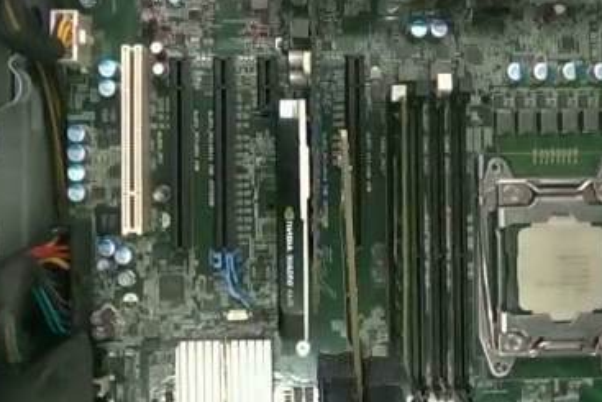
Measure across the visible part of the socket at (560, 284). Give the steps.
True size ≈ 8.3 cm
Edges: (558, 179), (563, 356)
Size in pixels = √((563 − 558)² + (356 − 179)²) = 177 px
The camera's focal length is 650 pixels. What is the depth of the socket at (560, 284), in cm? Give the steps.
Distance from the camera = focal length × true size / size in pixels = 650 × 8.3 / 177 = 30.5 cm
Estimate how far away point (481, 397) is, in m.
0.306
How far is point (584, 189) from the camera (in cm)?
30.8
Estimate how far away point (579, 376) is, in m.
0.307
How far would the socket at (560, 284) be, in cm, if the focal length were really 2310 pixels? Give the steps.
Distance from the camera = focal length × true size / size in pixels = 2310 × 8.3 / 177 = 108.3 cm
